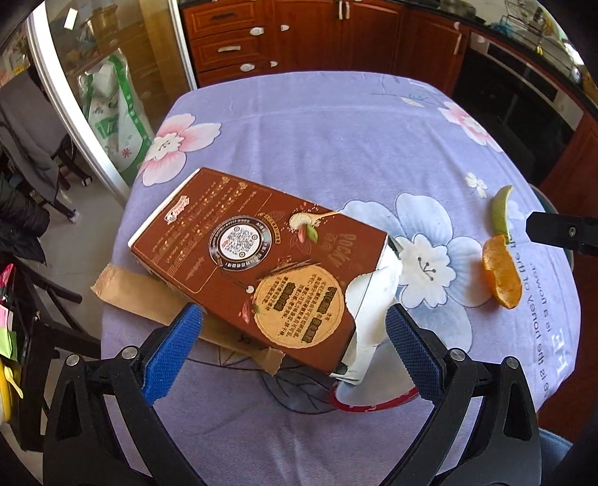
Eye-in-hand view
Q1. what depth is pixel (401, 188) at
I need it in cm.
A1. Close to 20.4 centimetres.

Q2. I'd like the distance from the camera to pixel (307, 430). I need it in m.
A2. Its depth is about 0.109 metres.

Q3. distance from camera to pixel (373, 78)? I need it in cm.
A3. 36.1 centimetres or so.

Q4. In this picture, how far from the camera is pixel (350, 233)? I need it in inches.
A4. Roughly 5.9 inches from the viewpoint.

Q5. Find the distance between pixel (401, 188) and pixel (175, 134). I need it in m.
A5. About 0.304 metres, straight-line.

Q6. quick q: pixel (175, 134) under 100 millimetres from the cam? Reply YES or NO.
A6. NO

